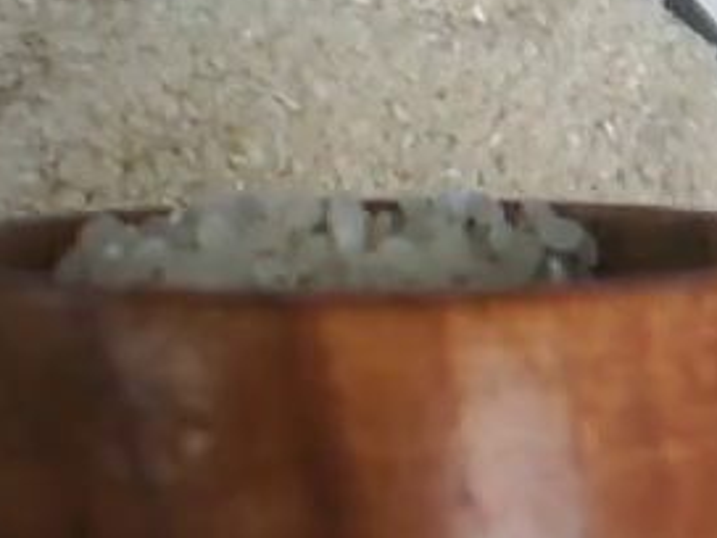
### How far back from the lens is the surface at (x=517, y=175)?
263 millimetres

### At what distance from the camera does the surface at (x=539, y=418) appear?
69 millimetres

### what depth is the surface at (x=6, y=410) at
73 millimetres

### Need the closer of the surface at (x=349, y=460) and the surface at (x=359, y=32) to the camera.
the surface at (x=349, y=460)

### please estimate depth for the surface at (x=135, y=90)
259 millimetres

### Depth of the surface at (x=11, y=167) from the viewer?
249 millimetres

